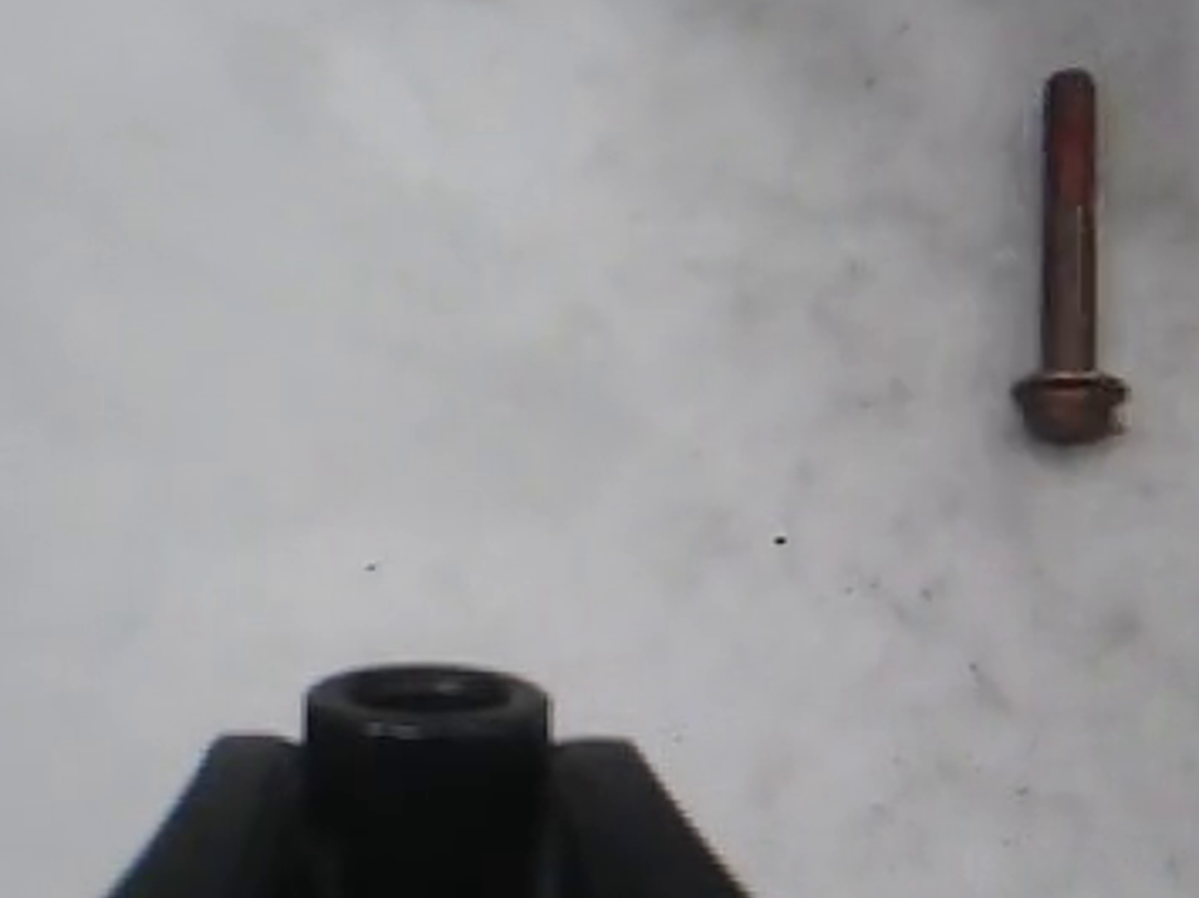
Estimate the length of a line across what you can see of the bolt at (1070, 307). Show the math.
Real size ≈ 7.9 cm
Edges: (1070, 69), (1070, 447)
Size in the image = 447 - 69 = 378 px
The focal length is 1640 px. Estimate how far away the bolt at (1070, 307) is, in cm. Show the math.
Depth = focal length · real size / size in the image = 1640 · 7.9 / 378 = 34.3 cm
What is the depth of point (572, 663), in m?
0.320
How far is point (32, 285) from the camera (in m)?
0.356
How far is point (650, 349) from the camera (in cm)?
33.6
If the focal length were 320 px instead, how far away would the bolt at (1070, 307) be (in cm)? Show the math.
Depth = focal length · real size / size in the image = 320 · 7.9 / 378 = 6.7 cm
